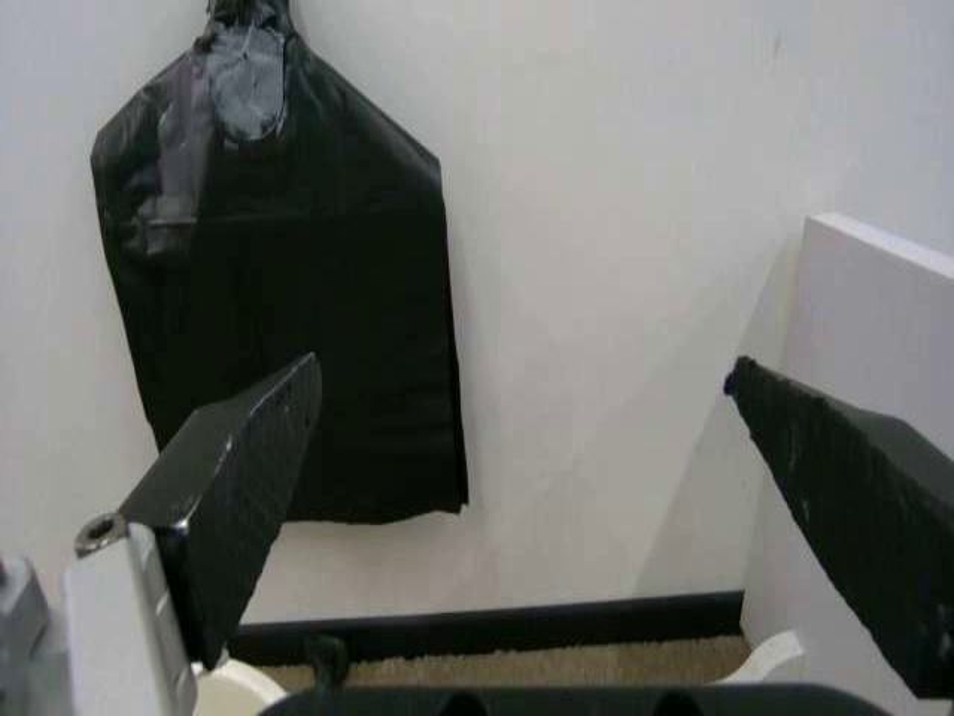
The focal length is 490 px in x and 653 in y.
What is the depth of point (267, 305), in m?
0.448
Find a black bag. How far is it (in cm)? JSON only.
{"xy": [273, 224], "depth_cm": 42.0}
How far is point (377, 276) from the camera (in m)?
0.449
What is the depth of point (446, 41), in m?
0.437
